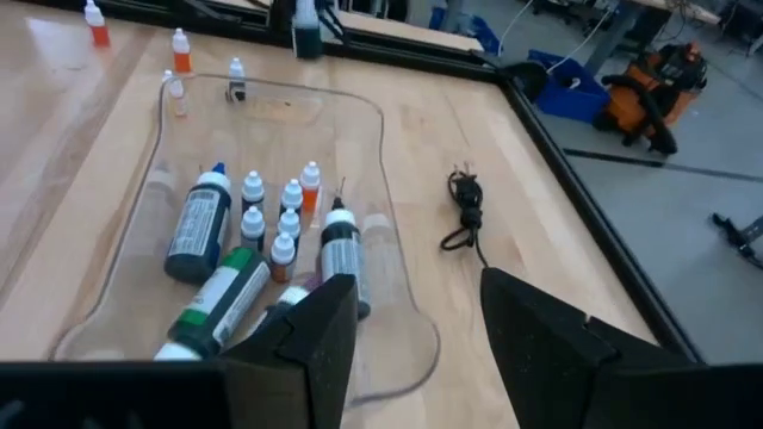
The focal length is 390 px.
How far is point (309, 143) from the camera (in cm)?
43.2
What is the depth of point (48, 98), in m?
0.377
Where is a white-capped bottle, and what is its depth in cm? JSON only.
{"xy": [253, 221], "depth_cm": 30.2}
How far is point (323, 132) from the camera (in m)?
0.452
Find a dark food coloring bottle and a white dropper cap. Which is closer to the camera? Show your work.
Dark food coloring bottle: pixel (192, 260), depth ≈ 26.7 cm
White dropper cap: pixel (253, 190), depth ≈ 31.4 cm
Comparison: 26.7 < 31.4
Closer: dark food coloring bottle
